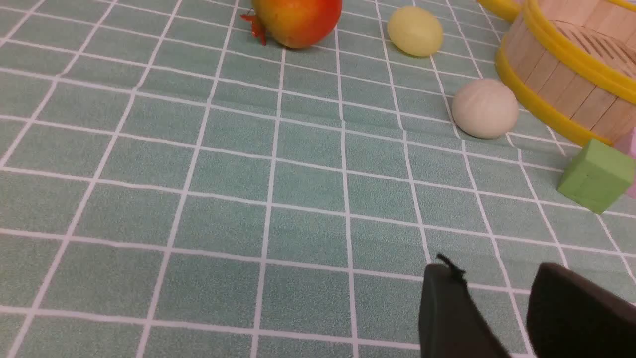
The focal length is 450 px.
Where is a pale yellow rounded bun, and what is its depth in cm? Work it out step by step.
Pixel: (484, 110)
Endpoints: (485, 78), (485, 138)
Size in the image = 138 - 78 = 60 px
Real size ≈ 4.8 cm
Depth = focal length · real size / size in the image = 450 · 4.8 / 60 = 36.0 cm
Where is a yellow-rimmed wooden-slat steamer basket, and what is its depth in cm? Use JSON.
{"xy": [566, 53], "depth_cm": 38.6}
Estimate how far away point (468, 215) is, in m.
0.306
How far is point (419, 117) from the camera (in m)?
0.376
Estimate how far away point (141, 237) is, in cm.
23.3
